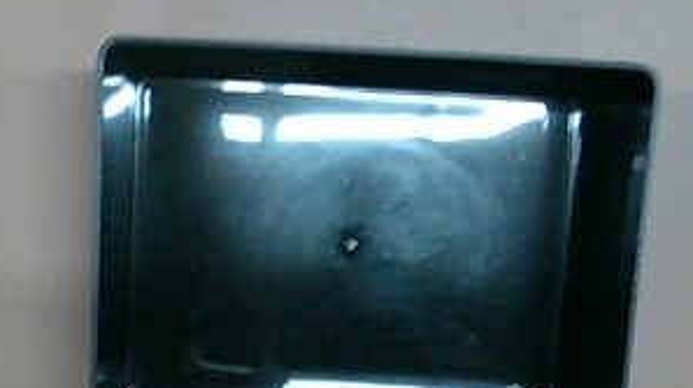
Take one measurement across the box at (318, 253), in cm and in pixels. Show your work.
Real size ≈ 34.0 cm
Edge pixels: (97, 241), (636, 271)
Size in pixels = sqrt((636 - 97)^2 + (271 - 241)^2) = 540 px
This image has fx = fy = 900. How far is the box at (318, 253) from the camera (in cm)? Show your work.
Distance from the camera = focal length * real size / size in pixels = 900 * 34.0 / 540 = 56.7 cm
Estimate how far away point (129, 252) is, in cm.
62.2
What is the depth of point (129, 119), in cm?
60.4
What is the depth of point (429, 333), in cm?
63.0
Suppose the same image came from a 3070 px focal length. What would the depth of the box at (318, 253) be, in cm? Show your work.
Distance from the camera = focal length * real size / size in pixels = 3070 * 34.0 / 540 = 193.3 cm
